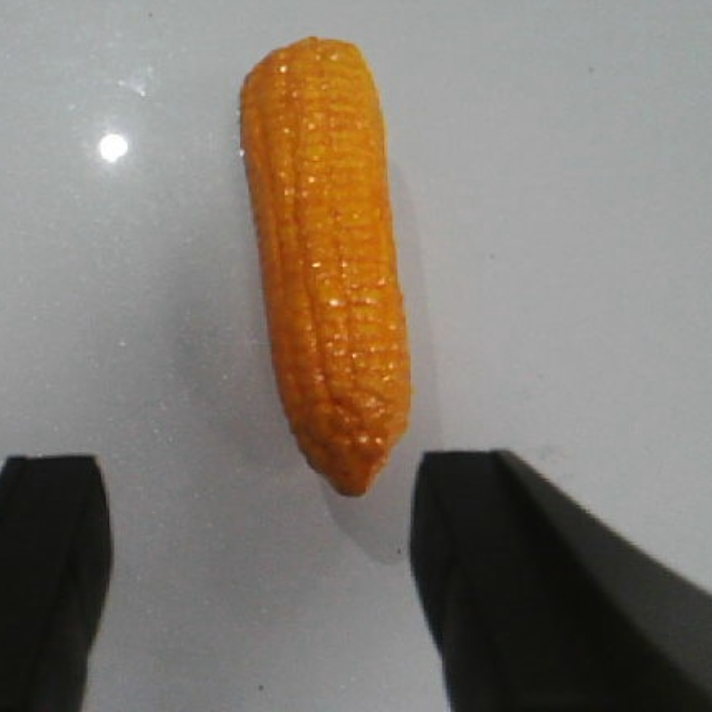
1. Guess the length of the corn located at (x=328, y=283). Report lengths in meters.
Roughly 0.132 m.
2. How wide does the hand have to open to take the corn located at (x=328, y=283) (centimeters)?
Roughly 3.7 cm.
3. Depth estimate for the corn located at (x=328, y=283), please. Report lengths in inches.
Roughly 8.5 in.
